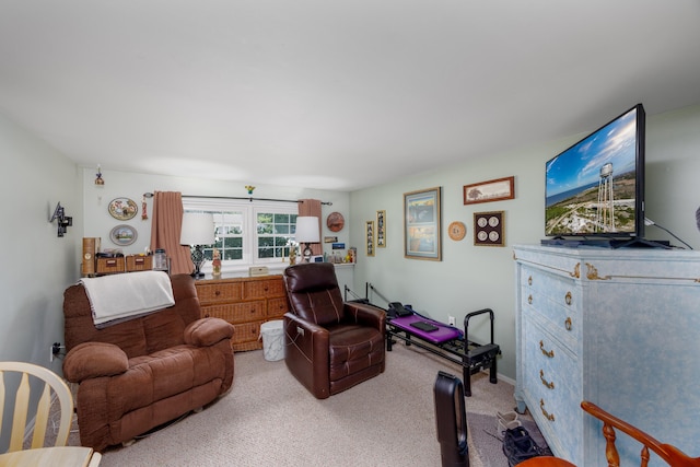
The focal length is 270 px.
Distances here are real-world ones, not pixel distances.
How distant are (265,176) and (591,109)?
334cm

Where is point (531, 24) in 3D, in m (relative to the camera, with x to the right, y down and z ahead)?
(0.70, -0.80, 1.02)

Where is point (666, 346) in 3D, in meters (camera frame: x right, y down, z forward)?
(1.38, 0.49, 1.16)

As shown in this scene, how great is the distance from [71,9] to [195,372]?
2200 mm

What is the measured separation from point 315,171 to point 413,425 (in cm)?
278

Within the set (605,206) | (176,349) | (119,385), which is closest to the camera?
(605,206)

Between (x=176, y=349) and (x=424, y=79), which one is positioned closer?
(x=424, y=79)

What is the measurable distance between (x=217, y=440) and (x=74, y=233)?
2.73 metres

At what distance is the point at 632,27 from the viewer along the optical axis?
1.04 meters

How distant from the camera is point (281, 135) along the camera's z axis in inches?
84.7

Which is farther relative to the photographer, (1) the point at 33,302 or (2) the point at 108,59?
(1) the point at 33,302

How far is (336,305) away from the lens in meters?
3.18

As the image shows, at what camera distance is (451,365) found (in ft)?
9.37

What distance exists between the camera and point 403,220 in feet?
12.5

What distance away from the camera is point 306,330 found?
2.46 metres

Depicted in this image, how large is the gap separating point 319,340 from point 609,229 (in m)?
2.12

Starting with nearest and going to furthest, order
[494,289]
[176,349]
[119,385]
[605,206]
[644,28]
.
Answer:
[644,28]
[605,206]
[119,385]
[176,349]
[494,289]

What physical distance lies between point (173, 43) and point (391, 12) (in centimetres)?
90

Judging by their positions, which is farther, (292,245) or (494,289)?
(292,245)

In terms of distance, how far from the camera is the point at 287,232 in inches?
174

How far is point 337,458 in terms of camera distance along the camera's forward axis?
5.59 feet

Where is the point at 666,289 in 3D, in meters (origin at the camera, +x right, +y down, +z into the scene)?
(1.37, 0.24, 1.16)

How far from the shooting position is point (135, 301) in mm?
2318
